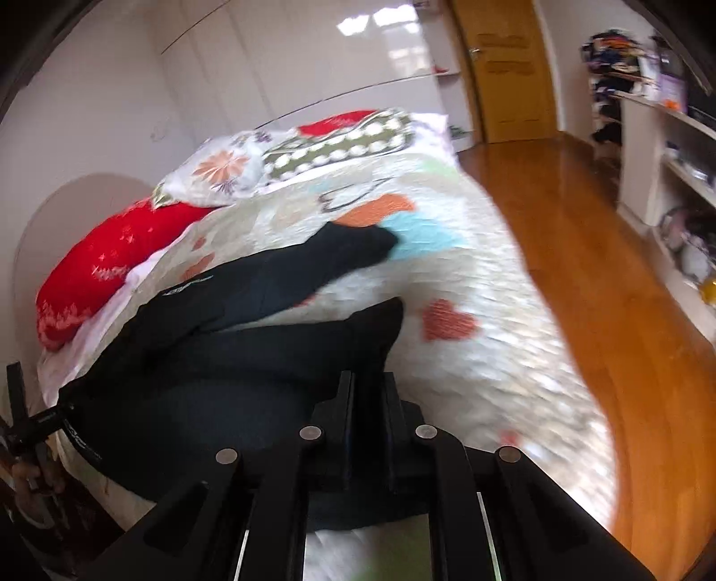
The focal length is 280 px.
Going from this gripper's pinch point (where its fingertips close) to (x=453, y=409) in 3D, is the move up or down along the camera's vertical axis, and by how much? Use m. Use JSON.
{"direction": "down", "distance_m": 0.026}

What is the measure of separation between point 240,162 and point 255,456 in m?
0.90

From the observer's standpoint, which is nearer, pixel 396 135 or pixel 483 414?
pixel 483 414

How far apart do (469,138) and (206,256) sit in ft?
7.89

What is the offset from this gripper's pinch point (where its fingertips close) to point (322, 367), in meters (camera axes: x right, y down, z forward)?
(-0.027, 0.004, 0.053)

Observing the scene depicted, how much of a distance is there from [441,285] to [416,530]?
19.3 cm

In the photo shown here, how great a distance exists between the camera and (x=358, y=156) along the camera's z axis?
61.5 cm

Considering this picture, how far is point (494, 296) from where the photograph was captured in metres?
0.22

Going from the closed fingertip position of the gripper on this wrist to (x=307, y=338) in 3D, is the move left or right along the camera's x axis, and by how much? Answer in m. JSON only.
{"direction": "left", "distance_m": 0.040}

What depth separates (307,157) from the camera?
0.64 meters

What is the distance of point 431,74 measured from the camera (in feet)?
4.75

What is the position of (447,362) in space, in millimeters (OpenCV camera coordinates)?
(59, 38, 180)

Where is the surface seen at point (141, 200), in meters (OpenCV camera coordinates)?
(-0.792, -0.383, 0.703)

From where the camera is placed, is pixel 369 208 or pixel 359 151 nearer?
pixel 369 208

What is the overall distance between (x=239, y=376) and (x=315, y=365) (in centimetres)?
6.2

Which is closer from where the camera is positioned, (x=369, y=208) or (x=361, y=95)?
(x=369, y=208)

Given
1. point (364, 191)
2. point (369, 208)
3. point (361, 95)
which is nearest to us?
point (369, 208)

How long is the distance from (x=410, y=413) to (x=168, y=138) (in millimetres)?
2597

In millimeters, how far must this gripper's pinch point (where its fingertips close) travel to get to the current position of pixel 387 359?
66

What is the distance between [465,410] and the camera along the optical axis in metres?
0.15

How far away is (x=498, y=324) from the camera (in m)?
0.20

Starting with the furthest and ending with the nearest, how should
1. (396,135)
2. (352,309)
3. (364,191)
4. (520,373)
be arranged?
(396,135) > (364,191) > (352,309) > (520,373)

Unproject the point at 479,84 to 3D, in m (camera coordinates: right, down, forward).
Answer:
(1.010, -1.897, 1.611)

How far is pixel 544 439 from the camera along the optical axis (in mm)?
123

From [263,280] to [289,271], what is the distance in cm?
2.8

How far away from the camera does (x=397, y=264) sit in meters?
0.27

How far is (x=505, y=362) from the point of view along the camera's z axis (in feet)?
0.56
